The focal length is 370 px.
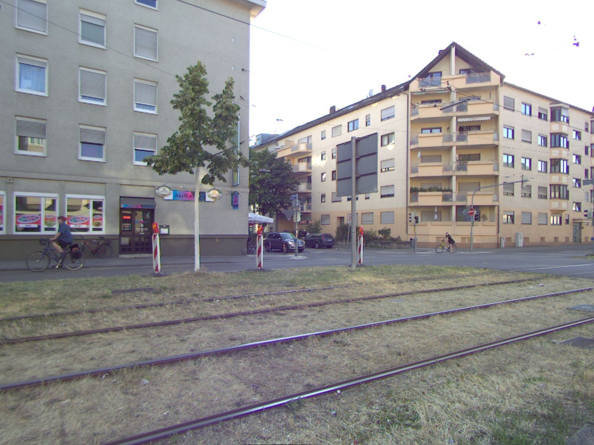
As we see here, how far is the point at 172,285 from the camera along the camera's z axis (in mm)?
8178

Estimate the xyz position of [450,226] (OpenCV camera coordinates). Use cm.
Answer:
(1467, 37, 3592)

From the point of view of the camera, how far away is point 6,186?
15.6 m

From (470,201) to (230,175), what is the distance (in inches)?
813

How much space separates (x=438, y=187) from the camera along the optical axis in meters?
36.1

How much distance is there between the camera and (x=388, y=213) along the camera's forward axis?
4045 centimetres

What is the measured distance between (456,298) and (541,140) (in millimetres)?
43457

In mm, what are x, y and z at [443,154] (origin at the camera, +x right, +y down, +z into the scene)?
(14946, -6687, 38149)

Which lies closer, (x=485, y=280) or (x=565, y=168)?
(x=485, y=280)

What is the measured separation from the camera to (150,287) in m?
7.95

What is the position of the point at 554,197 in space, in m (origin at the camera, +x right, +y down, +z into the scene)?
(28.52, -2.69, 42.11)

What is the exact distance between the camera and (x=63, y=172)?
16.8 m

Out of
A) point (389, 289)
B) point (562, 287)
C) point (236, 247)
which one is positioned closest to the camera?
point (389, 289)

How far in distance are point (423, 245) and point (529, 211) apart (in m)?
14.9

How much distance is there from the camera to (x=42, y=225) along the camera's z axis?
1648cm

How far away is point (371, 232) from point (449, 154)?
10.4 meters

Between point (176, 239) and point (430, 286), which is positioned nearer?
point (430, 286)

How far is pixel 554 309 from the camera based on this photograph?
6.78 m

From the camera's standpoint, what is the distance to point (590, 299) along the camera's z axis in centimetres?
787

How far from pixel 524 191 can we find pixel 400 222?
1415 centimetres

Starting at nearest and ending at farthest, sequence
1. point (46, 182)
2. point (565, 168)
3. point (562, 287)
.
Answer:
1. point (562, 287)
2. point (46, 182)
3. point (565, 168)

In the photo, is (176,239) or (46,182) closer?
(46,182)

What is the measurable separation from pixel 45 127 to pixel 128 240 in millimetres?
6301
